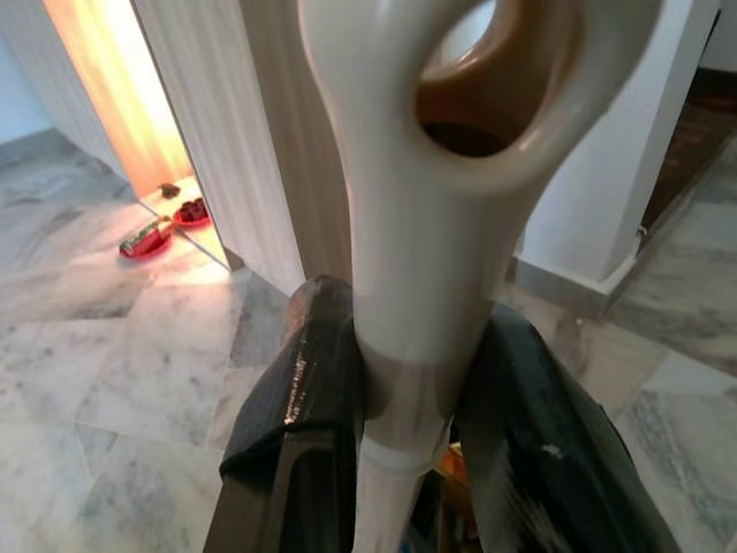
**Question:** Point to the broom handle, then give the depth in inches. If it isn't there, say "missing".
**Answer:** (x=432, y=230), 2.3 inches

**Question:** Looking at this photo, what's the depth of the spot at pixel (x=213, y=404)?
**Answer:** 40.4 inches

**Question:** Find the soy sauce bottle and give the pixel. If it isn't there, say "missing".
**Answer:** missing

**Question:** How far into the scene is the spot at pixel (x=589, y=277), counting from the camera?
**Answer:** 42.0 inches

